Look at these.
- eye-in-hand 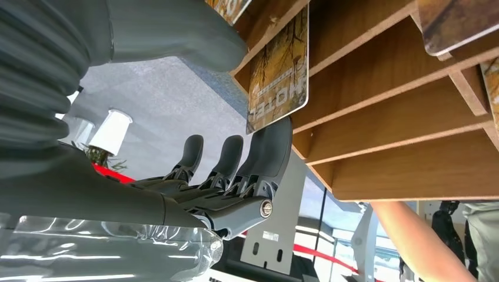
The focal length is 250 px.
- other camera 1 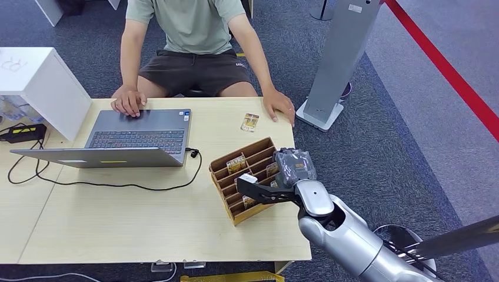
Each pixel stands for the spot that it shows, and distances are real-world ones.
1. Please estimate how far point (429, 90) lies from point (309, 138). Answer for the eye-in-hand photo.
Approximately 70 millimetres
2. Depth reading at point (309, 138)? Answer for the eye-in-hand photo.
Approximately 164 millimetres
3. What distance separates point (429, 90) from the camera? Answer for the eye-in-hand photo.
Approximately 111 millimetres
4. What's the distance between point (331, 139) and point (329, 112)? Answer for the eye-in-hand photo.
Approximately 29 millimetres
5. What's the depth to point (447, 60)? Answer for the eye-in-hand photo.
Approximately 83 millimetres
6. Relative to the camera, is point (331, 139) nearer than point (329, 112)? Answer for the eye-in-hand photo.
No
